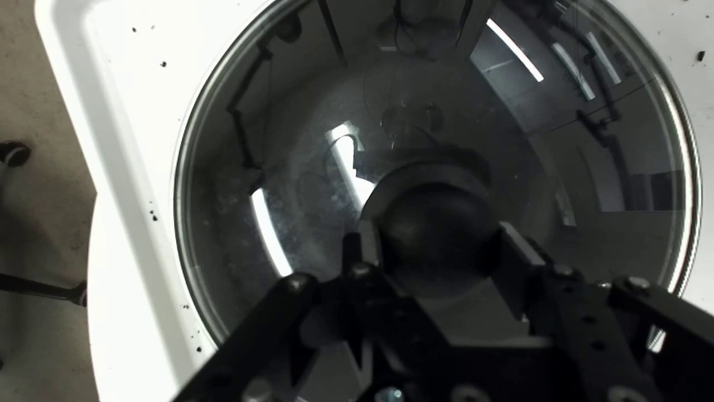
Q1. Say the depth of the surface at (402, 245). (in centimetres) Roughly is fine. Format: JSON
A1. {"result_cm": 15}

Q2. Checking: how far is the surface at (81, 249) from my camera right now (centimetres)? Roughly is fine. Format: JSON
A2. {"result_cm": 114}

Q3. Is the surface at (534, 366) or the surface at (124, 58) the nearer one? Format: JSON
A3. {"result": "surface at (534, 366)"}

